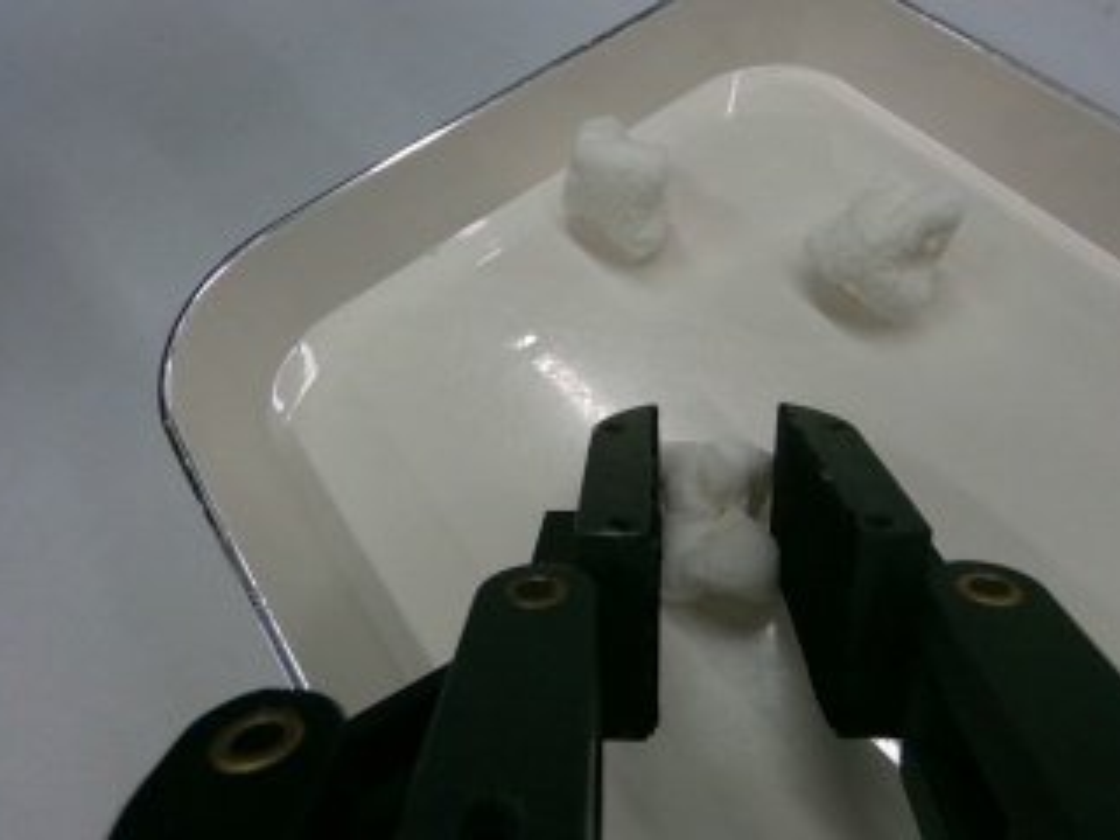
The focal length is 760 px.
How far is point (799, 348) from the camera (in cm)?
12.8
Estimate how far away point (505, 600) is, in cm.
6.6
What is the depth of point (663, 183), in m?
0.127
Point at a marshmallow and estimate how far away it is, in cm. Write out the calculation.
Location: (621, 166)
Endpoints: (571, 154), (667, 218)
Size in pixels = √((667 − 571)² + (218 − 154)²) = 115 px
Real size ≈ 2.0 cm
Distance from the camera = focal length × real size / size in pixels = 760 × 2.0 / 115 = 13.2 cm
